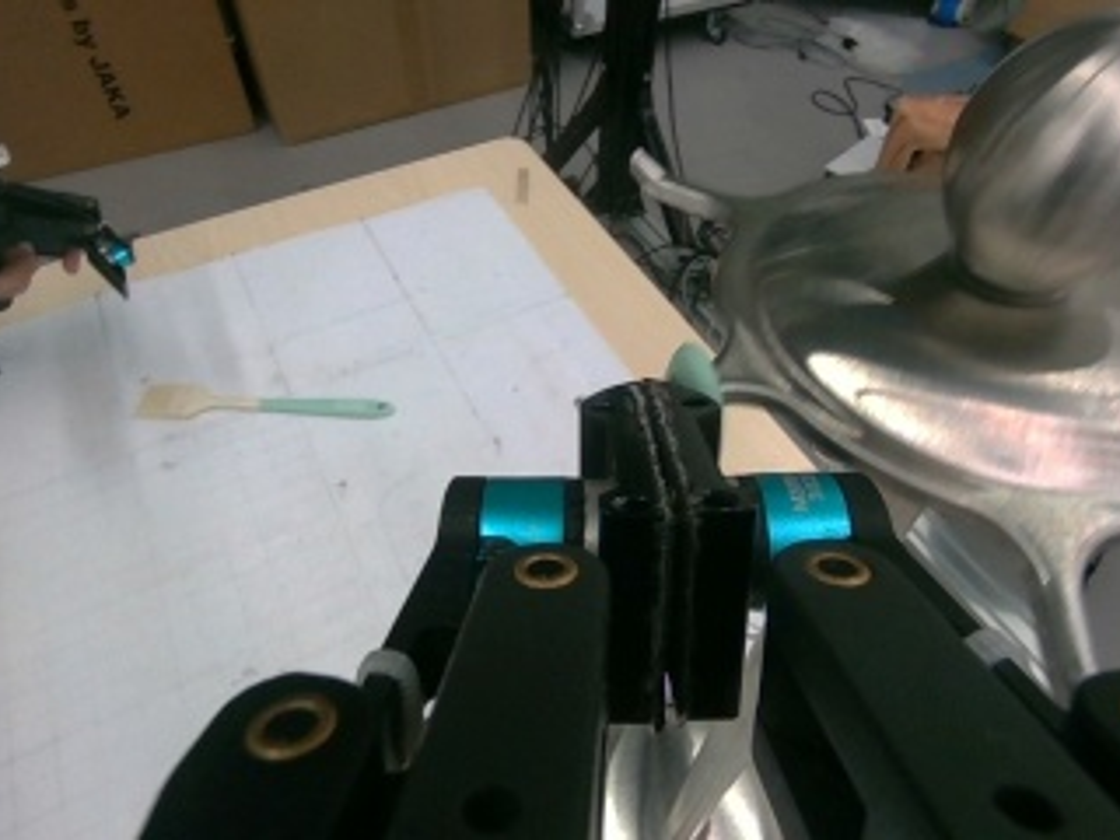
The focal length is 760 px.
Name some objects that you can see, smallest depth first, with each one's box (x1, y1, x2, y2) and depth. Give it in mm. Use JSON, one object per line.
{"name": "spatula with green handle", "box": [136, 382, 396, 420], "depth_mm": 610}
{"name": "brown cardboard box", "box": [234, 0, 528, 144], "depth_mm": 1866}

